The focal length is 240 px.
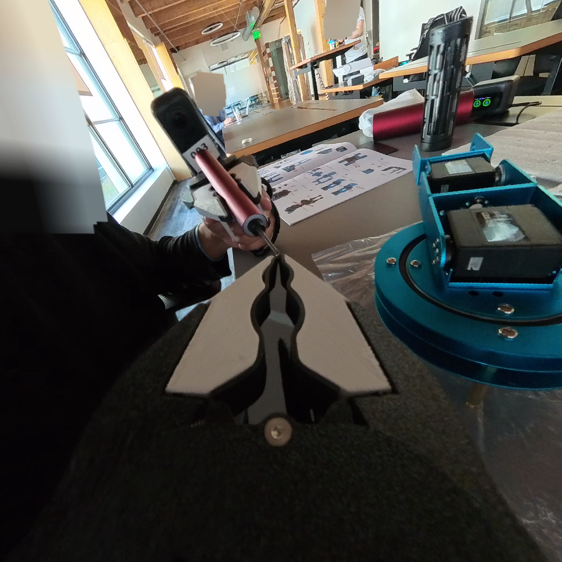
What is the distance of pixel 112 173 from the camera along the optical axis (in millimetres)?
3151

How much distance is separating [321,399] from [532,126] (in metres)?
0.640

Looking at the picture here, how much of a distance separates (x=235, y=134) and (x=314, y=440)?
1831 mm

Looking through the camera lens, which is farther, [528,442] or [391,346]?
[528,442]

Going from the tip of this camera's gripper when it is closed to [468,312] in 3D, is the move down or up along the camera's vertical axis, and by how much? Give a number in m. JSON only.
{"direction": "down", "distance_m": 0.031}

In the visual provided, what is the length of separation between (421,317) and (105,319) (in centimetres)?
35.4

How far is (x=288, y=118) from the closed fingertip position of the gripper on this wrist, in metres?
1.614

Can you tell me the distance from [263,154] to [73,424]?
1156mm

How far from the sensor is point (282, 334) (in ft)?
0.772

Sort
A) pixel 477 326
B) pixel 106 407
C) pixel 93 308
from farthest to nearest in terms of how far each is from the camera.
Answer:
pixel 93 308 > pixel 477 326 > pixel 106 407

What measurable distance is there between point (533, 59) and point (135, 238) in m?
4.134

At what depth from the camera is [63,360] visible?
0.246 meters

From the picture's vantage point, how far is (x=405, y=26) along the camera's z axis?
15.127 ft

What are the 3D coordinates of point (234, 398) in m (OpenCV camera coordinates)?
(-0.014, 0.034, 0.069)

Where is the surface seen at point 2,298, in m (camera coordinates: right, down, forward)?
(-0.255, 0.016, 0.216)

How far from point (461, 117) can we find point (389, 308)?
628mm

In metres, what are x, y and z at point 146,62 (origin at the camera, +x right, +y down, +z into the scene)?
(-2.359, -3.837, 4.135)

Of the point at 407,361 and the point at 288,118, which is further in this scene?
the point at 288,118

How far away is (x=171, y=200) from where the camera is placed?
3.756 metres

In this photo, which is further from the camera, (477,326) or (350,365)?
(477,326)

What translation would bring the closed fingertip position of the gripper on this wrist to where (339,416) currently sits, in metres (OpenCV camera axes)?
(0.015, 0.048, -0.095)

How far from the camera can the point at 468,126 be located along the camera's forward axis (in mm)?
517

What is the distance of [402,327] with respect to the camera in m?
0.142

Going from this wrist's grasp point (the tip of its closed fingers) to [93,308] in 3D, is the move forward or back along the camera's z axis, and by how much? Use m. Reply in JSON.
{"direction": "forward", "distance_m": 0.144}

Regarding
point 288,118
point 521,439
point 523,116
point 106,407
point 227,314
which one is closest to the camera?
point 106,407

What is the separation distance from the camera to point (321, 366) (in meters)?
0.070

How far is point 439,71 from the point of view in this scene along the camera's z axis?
1.311 feet
